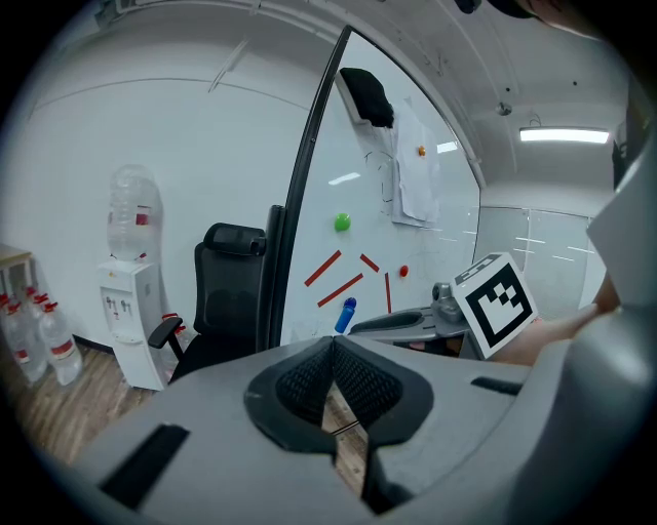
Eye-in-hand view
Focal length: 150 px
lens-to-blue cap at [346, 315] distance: 0.213 meters
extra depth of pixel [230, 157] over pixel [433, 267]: 0.266 meters
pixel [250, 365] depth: 0.064 meters
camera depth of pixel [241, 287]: 0.823 meters
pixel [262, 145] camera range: 0.727 meters
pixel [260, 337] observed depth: 0.208 meters
